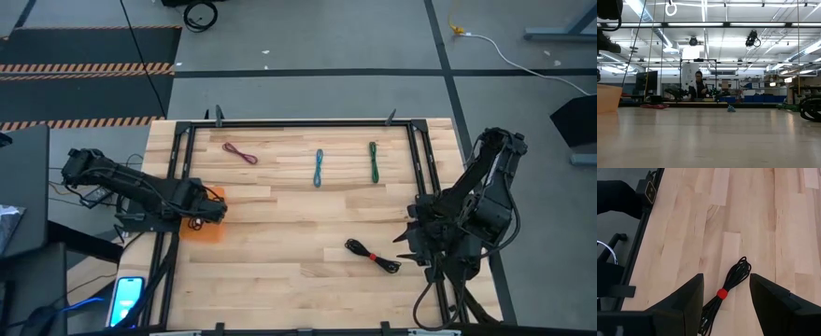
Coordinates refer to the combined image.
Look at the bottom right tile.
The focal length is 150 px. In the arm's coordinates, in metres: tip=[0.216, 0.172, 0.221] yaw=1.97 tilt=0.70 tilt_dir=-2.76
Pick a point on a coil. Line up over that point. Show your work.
Coil: at (727, 286)
Going straight down, the gripper lands at: (718, 297)
Error right in the image ~ 0.019 m
Error up in the image ~ 0.022 m
Image right, in the arm's axes = (cos(yaw), sin(yaw)) = (cos(1.97), sin(1.97)) = (-0.389, 0.921)
Image up, in the arm's axes = (-sin(yaw), cos(yaw)) = (-0.921, -0.389)
Move = error right * image right + error up * image up = 0.019 * (-0.389, 0.921) + 0.022 * (-0.921, -0.389) = (-0.028, 0.009) m
Goal = tip + move = (0.216, 0.172) + (-0.028, 0.009) = (0.188, 0.181) m
Distance to move = sqrt((-0.028)**2 + 0.009**2) = 0.029 m
Lined up before moving (within 0.02 m)? 0.029 >= 0.02, so no
